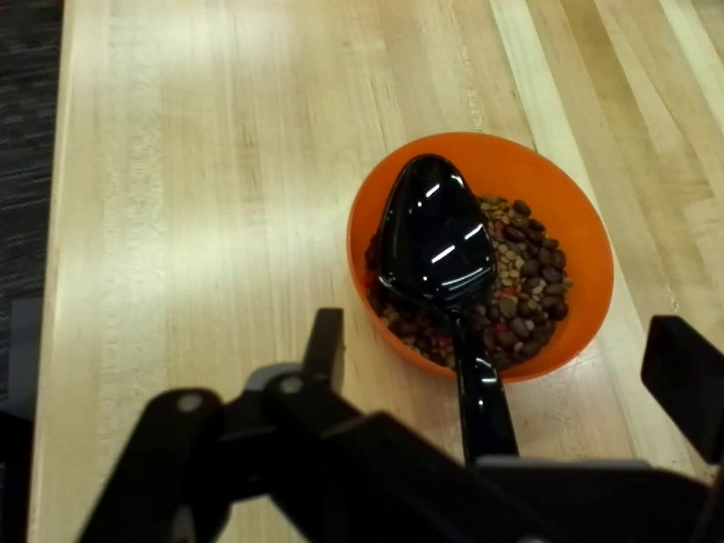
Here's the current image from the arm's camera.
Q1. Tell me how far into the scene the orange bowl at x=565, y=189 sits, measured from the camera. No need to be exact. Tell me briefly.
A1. 26 cm.

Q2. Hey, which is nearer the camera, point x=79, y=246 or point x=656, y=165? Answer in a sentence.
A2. That's point x=79, y=246.

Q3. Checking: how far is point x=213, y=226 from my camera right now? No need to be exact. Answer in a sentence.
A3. Point x=213, y=226 sits about 28 cm away.

